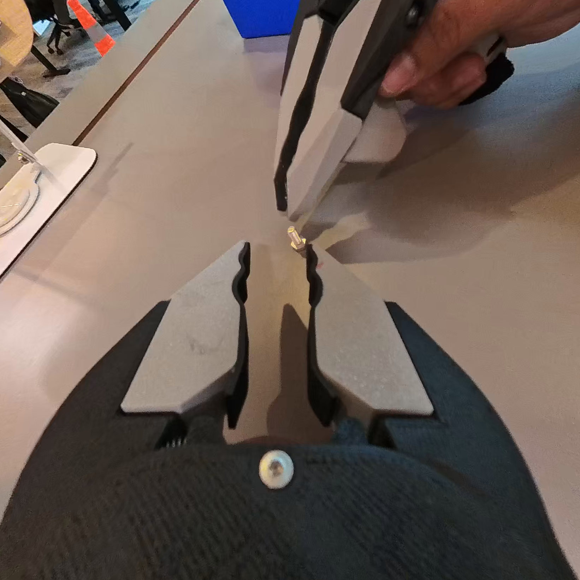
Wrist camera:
Can you tell me whether the small silver bolt at (296, 238) or the grey table at (454, 299) is closer to the camera? Answer: The grey table is in front.
Work out how far point (373, 171) is from the camera's viewpoint. Answer in cm. Answer: It's 20 centimetres away.
does point (441, 370) sit further than 4.1 centimetres away from the lens Answer: Yes.
Determine whether point (97, 14) is positioned farther from the camera than point (84, 116). Answer: Yes.
Which is closer to where the photo was taken from, point (427, 147) or point (214, 43)? Answer: Should be point (427, 147).
Could you estimate how far point (362, 81) is from the camera (cm)? Answer: Maybe 11 centimetres.
